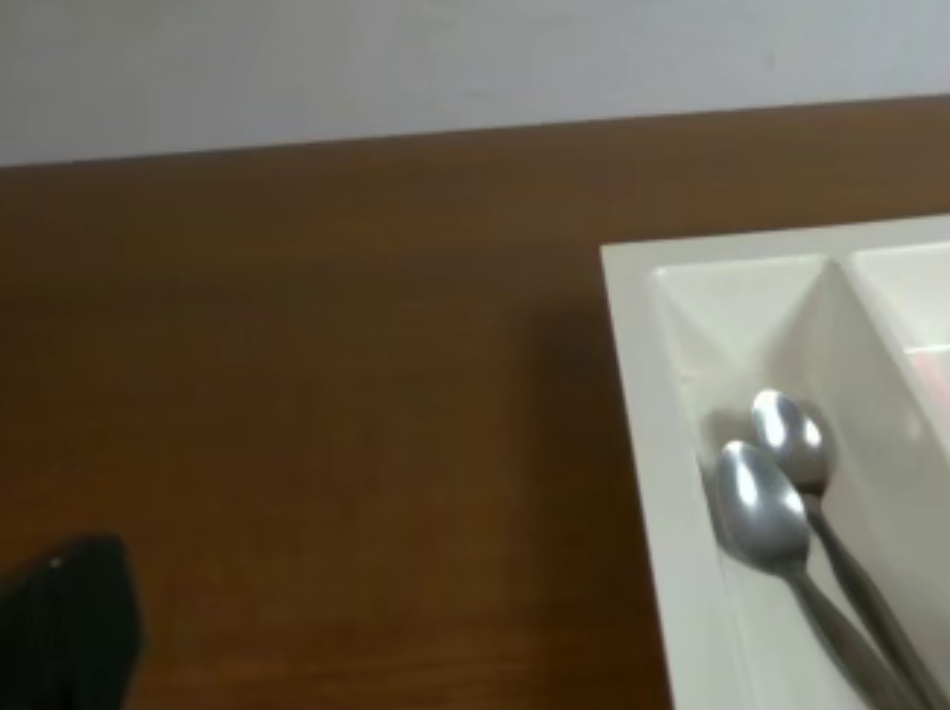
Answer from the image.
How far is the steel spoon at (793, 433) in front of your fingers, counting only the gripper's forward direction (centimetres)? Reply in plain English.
The approach-axis offset between the TCP and the steel spoon at (793, 433) is 19.2 centimetres.
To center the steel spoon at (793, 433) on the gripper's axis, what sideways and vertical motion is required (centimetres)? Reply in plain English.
Aligning the claw with the steel spoon at (793, 433) in the gripper frame takes 7.0 centimetres to the right and 13.0 centimetres down.
